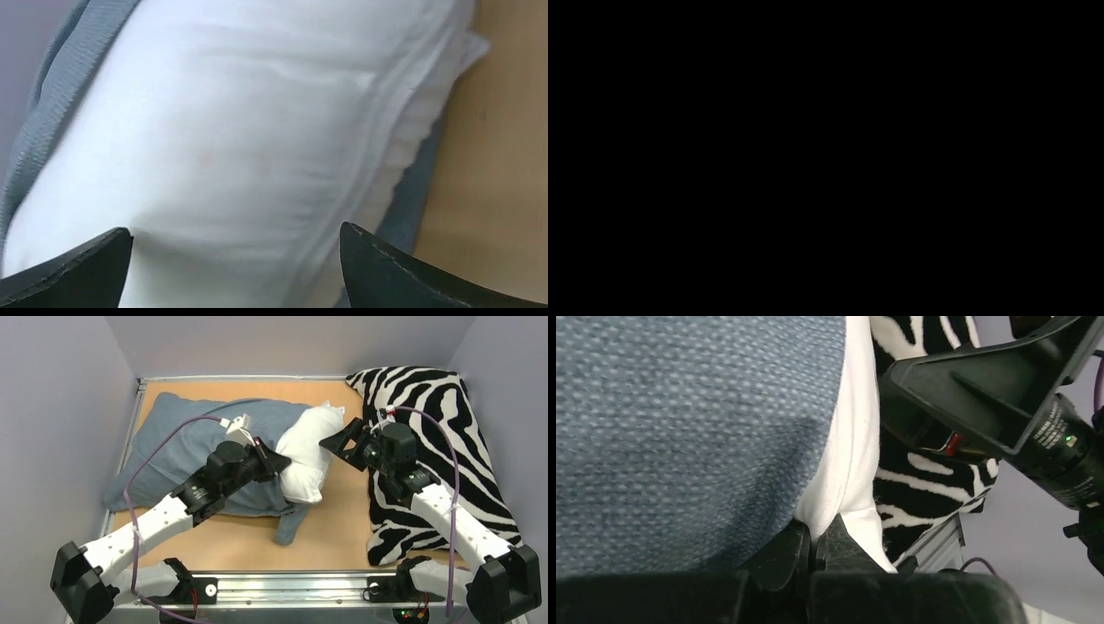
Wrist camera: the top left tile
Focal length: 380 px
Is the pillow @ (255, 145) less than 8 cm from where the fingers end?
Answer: yes
